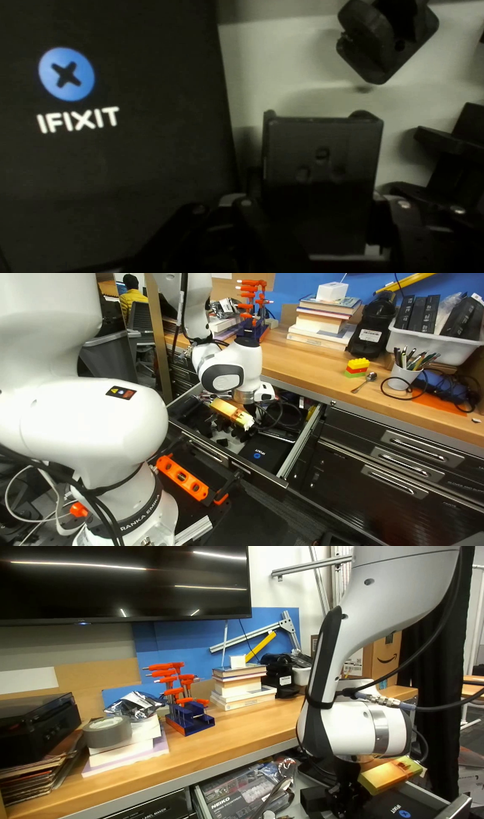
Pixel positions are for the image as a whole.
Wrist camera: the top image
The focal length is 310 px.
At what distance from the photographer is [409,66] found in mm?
160

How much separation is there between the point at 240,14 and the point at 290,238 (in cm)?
10.8

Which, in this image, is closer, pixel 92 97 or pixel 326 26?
pixel 92 97

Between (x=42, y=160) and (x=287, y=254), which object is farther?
(x=42, y=160)

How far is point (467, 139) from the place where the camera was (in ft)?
0.51

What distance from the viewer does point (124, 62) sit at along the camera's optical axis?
0.13 metres

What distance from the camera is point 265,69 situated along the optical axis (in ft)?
0.52

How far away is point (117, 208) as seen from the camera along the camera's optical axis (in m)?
0.15

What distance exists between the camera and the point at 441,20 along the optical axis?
0.15 meters

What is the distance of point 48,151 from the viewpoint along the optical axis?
13.9 centimetres

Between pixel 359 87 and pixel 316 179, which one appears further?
pixel 359 87

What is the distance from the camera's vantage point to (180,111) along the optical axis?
142 mm

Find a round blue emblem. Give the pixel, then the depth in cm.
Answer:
(81, 86), 13.1 cm

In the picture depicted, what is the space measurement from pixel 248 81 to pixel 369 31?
0.06 meters

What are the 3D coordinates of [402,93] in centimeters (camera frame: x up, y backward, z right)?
(2.2, -16.4, 8.4)

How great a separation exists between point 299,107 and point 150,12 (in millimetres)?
85

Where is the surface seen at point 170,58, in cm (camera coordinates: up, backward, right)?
(3.3, -13.4, -3.0)

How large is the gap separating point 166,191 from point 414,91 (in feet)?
0.45
